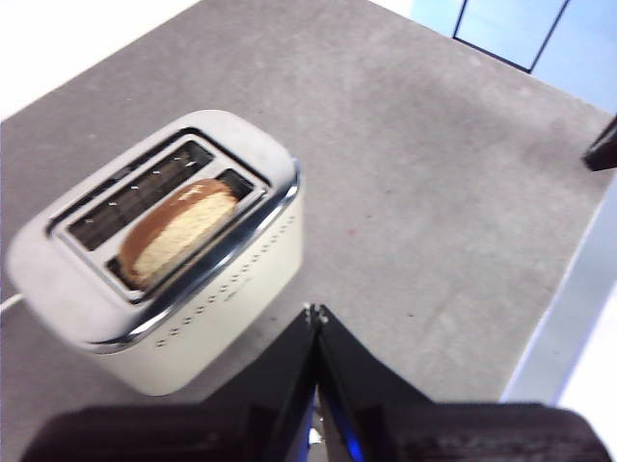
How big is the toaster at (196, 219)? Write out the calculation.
True size: about 25.0 cm
Edges: (66, 342), (278, 143)
Size in the image = sqrt((278 - 66)^2 + (342 - 143)^2) = 291 px
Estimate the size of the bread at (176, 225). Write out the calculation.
True size: about 10.6 cm
Edges: (123, 275), (223, 183)
Size in the image = sqrt((223 - 123)^2 + (275 - 183)^2) = 136 px
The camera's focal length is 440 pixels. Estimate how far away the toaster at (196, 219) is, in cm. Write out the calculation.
Depth = focal length * true size / size in the image = 440 * 25.0 / 291 = 37.8 cm
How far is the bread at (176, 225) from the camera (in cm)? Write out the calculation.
Depth = focal length * true size / size in the image = 440 * 10.6 / 136 = 34.3 cm
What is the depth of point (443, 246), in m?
0.586
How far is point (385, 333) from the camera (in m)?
0.521
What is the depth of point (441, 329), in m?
0.526
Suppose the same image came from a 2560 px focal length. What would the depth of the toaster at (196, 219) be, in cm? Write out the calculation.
Depth = focal length * true size / size in the image = 2560 * 25.0 / 291 = 219.9 cm
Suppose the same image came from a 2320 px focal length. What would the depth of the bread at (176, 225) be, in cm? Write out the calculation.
Depth = focal length * true size / size in the image = 2320 * 10.6 / 136 = 180.8 cm
